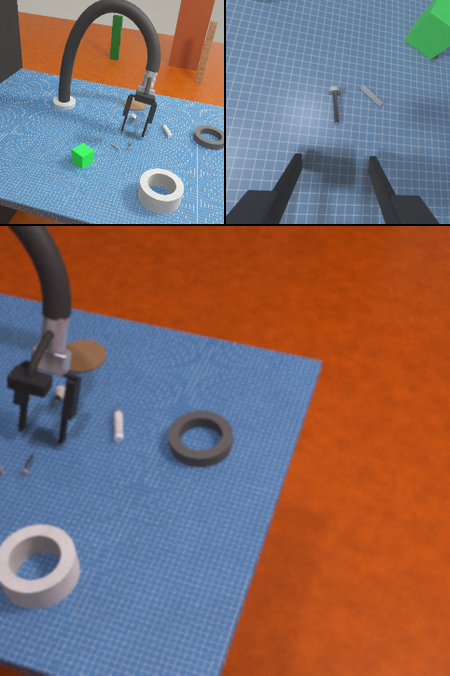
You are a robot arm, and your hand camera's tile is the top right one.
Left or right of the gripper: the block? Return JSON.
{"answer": "right"}
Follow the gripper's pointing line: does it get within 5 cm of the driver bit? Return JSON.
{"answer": false}
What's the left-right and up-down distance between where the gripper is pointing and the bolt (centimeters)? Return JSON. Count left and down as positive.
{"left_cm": 0.1, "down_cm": -6.8}
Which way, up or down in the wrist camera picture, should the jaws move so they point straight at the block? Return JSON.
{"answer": "up"}
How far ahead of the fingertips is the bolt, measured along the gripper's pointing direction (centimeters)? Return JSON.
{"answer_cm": 3.3}
